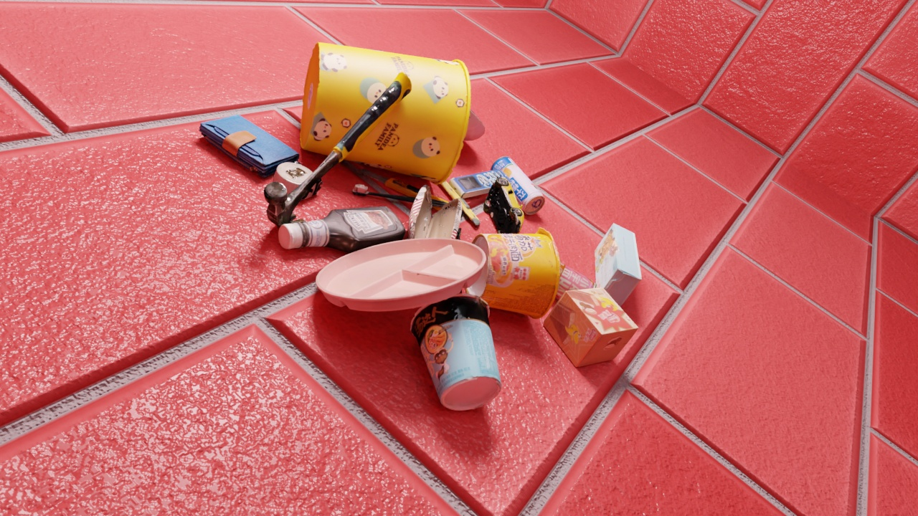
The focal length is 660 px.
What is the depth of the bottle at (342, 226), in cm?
98.7
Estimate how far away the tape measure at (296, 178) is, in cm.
104.5
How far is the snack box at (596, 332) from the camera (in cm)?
103.5
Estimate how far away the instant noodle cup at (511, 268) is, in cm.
101.5
